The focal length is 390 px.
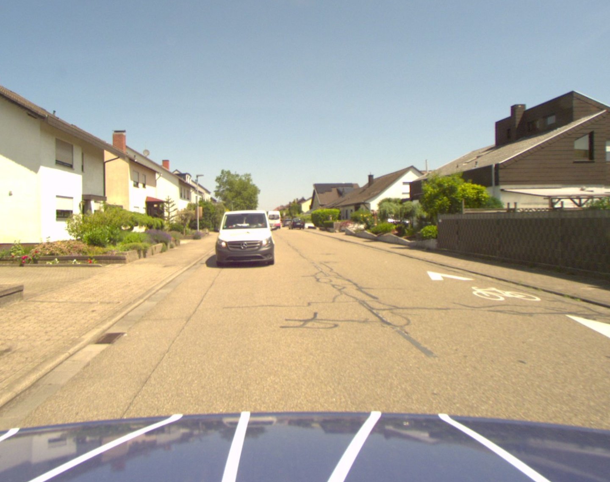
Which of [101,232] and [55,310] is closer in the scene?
[55,310]

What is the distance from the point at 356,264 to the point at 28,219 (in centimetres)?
1398

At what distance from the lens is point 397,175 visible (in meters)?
43.8

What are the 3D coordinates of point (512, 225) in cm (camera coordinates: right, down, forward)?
(598, -51, 1265)

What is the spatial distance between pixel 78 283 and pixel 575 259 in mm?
12383

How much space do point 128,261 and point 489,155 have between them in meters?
21.7

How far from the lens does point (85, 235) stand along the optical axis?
15355mm

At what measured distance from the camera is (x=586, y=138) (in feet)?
72.8

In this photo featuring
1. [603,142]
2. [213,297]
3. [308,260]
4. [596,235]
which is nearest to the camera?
[213,297]

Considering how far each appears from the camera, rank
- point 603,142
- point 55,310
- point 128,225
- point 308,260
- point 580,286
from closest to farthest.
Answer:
point 55,310 → point 580,286 → point 308,260 → point 128,225 → point 603,142

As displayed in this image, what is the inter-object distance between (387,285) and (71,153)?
17.3m

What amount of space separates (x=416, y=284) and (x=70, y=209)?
56.1 ft

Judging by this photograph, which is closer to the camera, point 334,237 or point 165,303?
point 165,303

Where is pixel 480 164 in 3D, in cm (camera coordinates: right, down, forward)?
(933, -428, 2293)

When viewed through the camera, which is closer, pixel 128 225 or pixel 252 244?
pixel 252 244

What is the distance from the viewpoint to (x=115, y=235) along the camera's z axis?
1528 cm

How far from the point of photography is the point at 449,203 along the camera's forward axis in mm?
17575

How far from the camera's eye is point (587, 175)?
21798 millimetres

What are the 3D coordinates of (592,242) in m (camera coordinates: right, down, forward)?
(6.35, 0.00, 9.93)

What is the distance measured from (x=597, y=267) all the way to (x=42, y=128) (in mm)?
19605

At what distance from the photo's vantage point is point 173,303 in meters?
7.60

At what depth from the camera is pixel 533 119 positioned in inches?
1050

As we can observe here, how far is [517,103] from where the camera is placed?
87.1 ft
